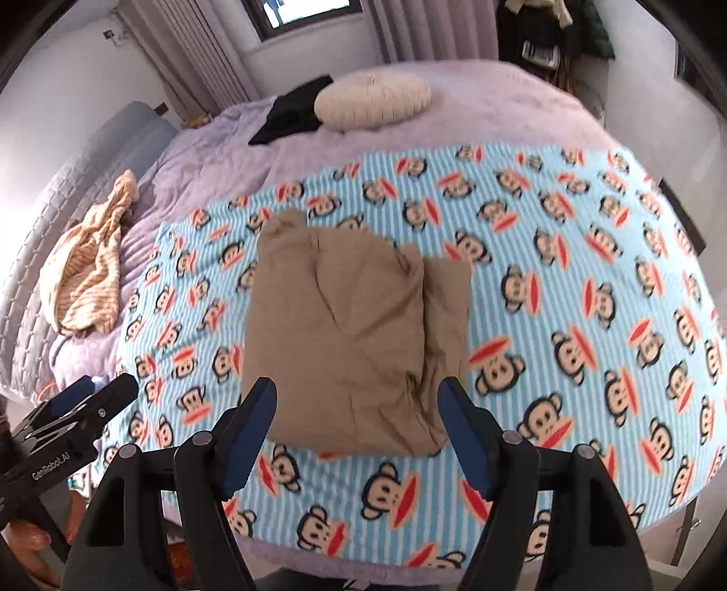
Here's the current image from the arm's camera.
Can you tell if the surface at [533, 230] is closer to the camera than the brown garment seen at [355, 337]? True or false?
False

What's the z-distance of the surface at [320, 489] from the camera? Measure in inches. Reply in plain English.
Measured from the camera, the surface at [320, 489] is 12.2 inches away.

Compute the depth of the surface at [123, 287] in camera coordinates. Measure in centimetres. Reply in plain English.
The range from the camera to the surface at [123, 287] is 64.1 centimetres.

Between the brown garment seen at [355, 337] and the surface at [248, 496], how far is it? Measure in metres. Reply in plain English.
The straight-line distance between the surface at [248, 496] and the brown garment seen at [355, 337] is 0.291 metres.

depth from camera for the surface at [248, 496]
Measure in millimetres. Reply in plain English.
The surface at [248, 496] lies at roughly 323 millimetres from the camera.

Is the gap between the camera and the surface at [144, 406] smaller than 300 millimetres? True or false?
False

